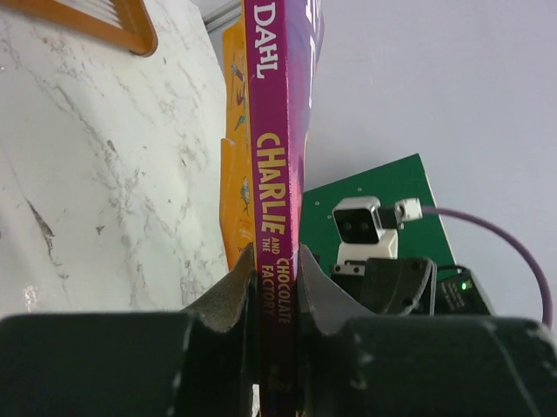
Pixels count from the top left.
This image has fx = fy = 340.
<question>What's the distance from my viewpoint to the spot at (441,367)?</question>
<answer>3.1 cm</answer>
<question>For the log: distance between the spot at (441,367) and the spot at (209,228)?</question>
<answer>48.1 cm</answer>
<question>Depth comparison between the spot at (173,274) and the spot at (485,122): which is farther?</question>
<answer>the spot at (485,122)</answer>
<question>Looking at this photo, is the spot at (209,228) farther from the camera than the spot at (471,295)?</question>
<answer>yes</answer>
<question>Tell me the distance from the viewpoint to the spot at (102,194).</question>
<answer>33.4 cm</answer>
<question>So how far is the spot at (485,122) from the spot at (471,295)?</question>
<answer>51.6 cm</answer>
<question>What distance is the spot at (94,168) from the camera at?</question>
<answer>33.5 cm</answer>
